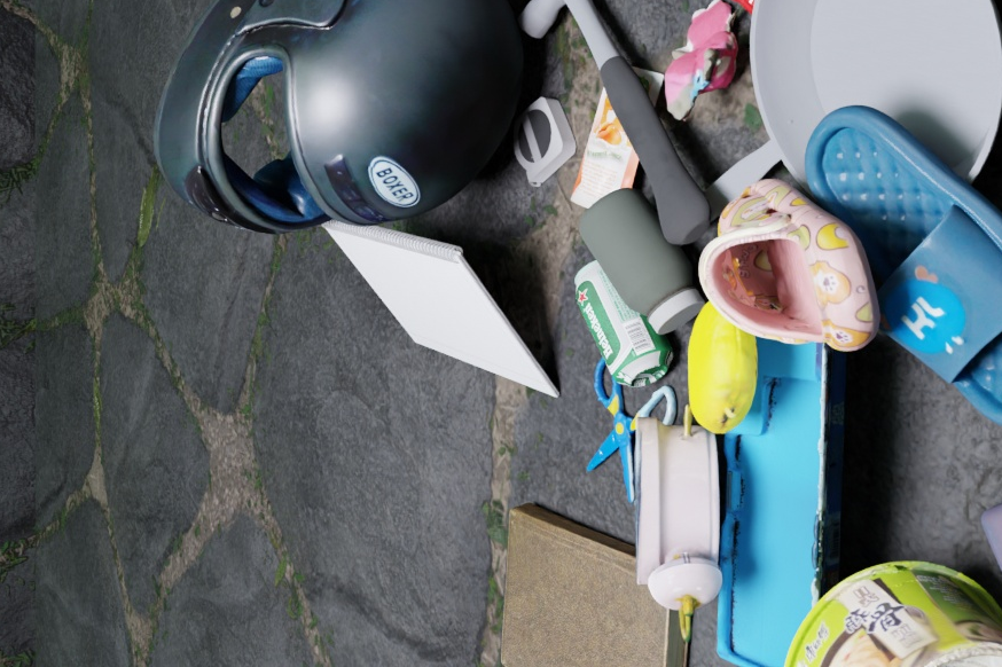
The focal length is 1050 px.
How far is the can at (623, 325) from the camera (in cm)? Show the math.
Opposite edges: (575, 275), (664, 375)
Real size ≈ 10.7 cm
Size in the image = √((664 − 575)² + (375 − 275)²) = 134 px
Distance from the camera = focal length × real size / size in the image = 1050 × 10.7 / 134 = 83.8 cm
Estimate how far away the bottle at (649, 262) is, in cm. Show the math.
Opposite edges: (600, 198), (686, 323)
Real size ≈ 11.7 cm
Size in the image = √((686 − 600)² + (323 − 198)²) = 152 px
Distance from the camera = focal length × real size / size in the image = 1050 × 11.7 / 152 = 80.8 cm
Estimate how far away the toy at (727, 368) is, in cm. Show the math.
Opposite edges: (712, 304), (712, 433)
Real size ≈ 8.6 cm
Size in the image = 433 − 304 = 129 px
Distance from the camera = focal length × real size / size in the image = 1050 × 8.6 / 129 = 70.0 cm
